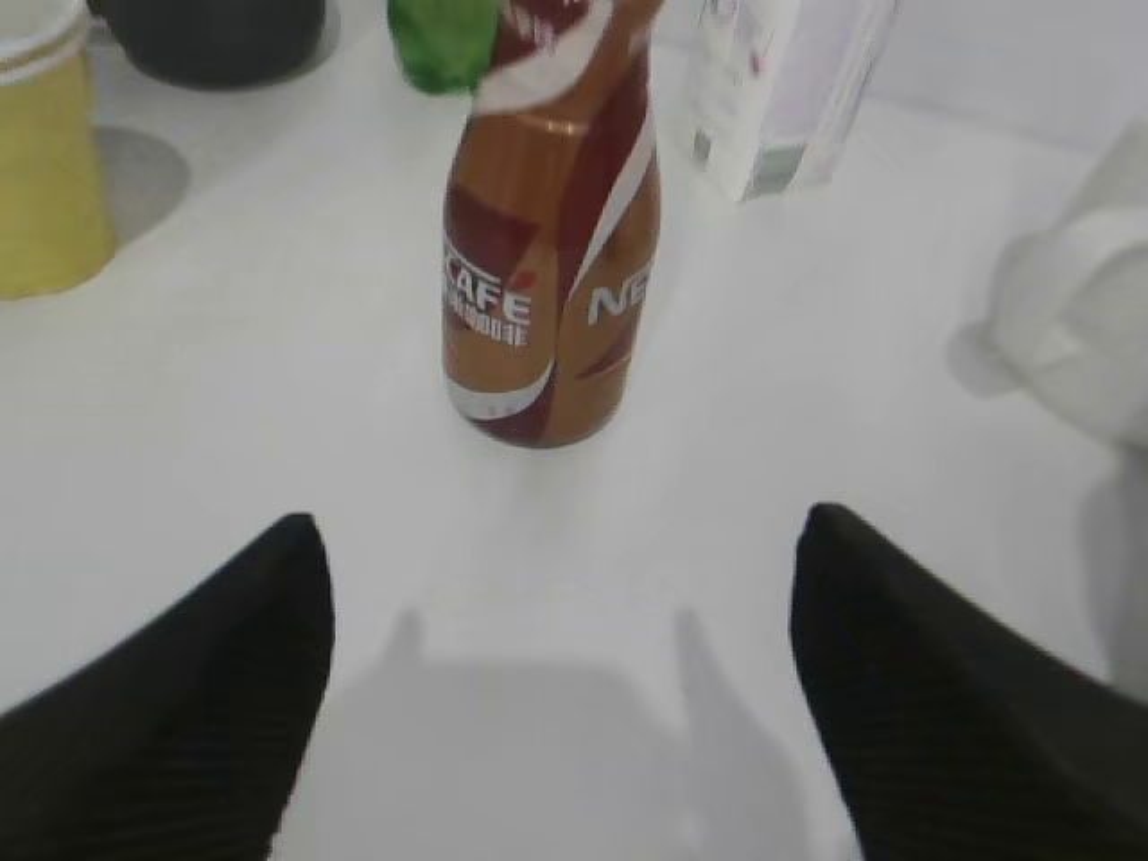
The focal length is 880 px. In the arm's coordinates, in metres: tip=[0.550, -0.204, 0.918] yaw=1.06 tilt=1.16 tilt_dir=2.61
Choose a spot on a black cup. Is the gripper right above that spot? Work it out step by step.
Black cup: at (192, 43)
Where the gripper would land: (539, 806)
Offset right in the picture ≈ -0.139 m
Offset up in the picture ≈ 0.275 m
Picture right, in the arm's axes = (cos(yaw), sin(yaw)) = (cos(1.06), sin(1.06)) = (0.489, 0.872)
Picture up, in the arm's axes = (-sin(yaw), cos(yaw)) = (-0.872, 0.489)
Move = offset right × picture right + offset up × picture up = -0.139 × (0.489, 0.872) + 0.275 × (-0.872, 0.489) = (-0.308, 0.013) m
Target = tip + move = (0.550, -0.204) + (-0.308, 0.013) = (0.242, -0.191) m
Distance to move = √((-0.308)² + 0.013²) = 0.308 m
Lined up (within 0.02 m)? 0.308 ≥ 0.02, so no
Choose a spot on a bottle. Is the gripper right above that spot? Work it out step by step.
Bottle: at (551, 219)
Where the gripper would land: (539, 806)
Offset right in the picture ≈ -0.002 m
Offset up in the picture ≈ 0.098 m
Picture right, in the arm's axes = (cos(yaw), sin(yaw)) = (cos(1.06), sin(1.06)) = (0.489, 0.872)
Picture up, in the arm's axes = (-sin(yaw), cos(yaw)) = (-0.872, 0.489)
Move = offset right × picture right + offset up × picture up = -0.002 × (0.489, 0.872) + 0.098 × (-0.872, 0.489) = (-0.086, 0.046) m
Target = tip + move = (0.550, -0.204) + (-0.086, 0.046) = (0.464, -0.158) m
Distance to move = √((-0.086)² + 0.046²) = 0.098 m
Lined up (within 0.02 m)? 0.098 ≥ 0.02, so no
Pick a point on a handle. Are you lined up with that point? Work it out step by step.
Handle: at (1059, 268)
Where the gripper would land: (539, 806)
Offset right in the picture ≈ 0.146 m
Offset up in the picture ≈ 0.134 m
Picture right, in the arm's axes = (cos(yaw), sin(yaw)) = (cos(1.06), sin(1.06)) = (0.489, 0.872)
Picture up, in the arm's axes = (-sin(yaw), cos(yaw)) = (-0.872, 0.489)
Move = offset right × picture right + offset up × picture up = 0.146 × (0.489, 0.872) + 0.134 × (-0.872, 0.489) = (-0.045, 0.193) m
Target = tip + move = (0.550, -0.204) + (-0.045, 0.193) = (0.505, -0.011) m
Distance to move = √((-0.045)² + 0.193²) = 0.198 m
Lined up (within 0.02 m)? 0.198 ≥ 0.02, so no
